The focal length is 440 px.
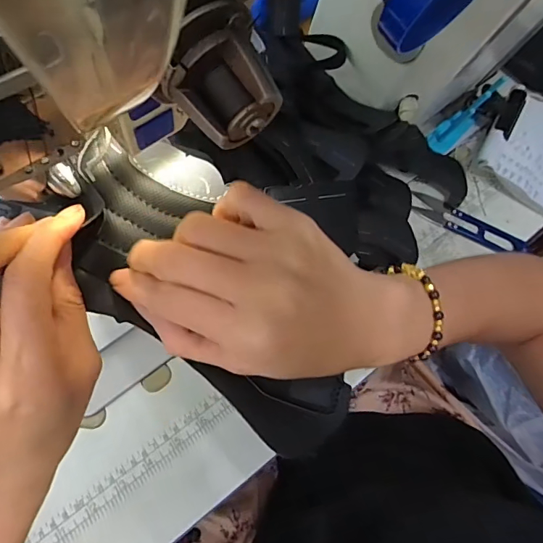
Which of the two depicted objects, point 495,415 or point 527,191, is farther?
point 495,415

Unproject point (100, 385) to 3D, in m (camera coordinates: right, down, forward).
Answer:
(-0.142, 0.094, 0.369)

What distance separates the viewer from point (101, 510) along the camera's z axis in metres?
0.35

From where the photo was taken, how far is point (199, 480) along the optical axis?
1.170 ft

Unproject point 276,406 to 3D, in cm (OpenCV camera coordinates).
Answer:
(0.2, 6.7, 22.8)

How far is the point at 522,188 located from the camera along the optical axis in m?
0.44

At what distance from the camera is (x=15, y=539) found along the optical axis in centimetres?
20.4

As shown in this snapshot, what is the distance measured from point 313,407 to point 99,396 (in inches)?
8.40

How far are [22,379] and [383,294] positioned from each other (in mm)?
157

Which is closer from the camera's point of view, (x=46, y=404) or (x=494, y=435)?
(x=46, y=404)

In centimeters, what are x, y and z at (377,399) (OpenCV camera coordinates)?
(13.3, 15.9, 57.5)

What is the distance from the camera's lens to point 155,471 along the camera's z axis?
1.174 ft

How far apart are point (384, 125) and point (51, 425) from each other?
309mm

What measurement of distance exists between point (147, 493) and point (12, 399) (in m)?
0.23

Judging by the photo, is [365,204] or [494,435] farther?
[494,435]

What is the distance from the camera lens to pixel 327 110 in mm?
390

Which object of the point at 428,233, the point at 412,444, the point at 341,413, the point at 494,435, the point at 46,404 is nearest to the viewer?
the point at 46,404

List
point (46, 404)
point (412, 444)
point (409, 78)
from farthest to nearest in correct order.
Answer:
1. point (412, 444)
2. point (409, 78)
3. point (46, 404)

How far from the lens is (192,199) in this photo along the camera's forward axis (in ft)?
0.71

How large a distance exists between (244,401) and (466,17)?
27.4 cm

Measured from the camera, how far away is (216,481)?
35.5 cm

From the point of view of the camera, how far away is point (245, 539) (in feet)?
1.64

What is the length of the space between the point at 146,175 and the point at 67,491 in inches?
10.82
